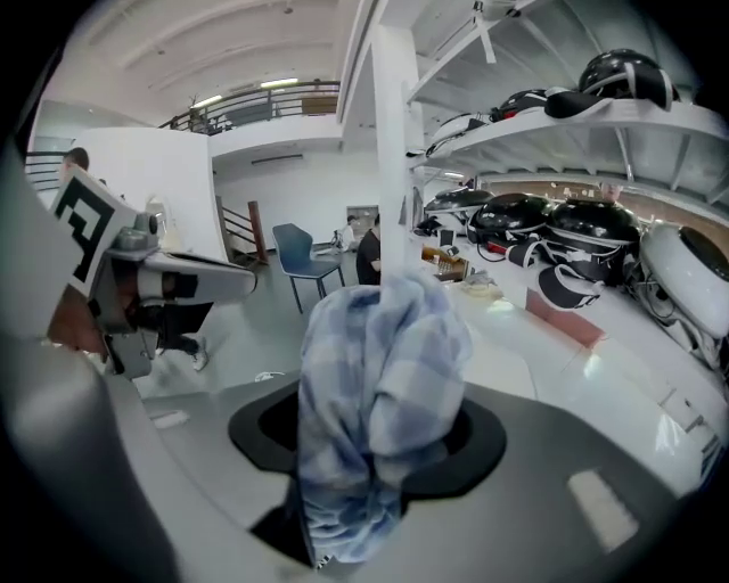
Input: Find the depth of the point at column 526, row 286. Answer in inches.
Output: 14.2 inches
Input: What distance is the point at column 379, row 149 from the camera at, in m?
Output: 0.963 meters
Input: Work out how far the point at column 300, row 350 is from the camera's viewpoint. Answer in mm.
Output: 1118 millimeters
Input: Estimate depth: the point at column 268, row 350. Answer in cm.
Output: 110.9 centimeters
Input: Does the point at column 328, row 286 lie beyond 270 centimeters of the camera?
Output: no
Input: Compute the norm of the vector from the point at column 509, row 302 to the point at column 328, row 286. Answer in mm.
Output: 1801 millimeters
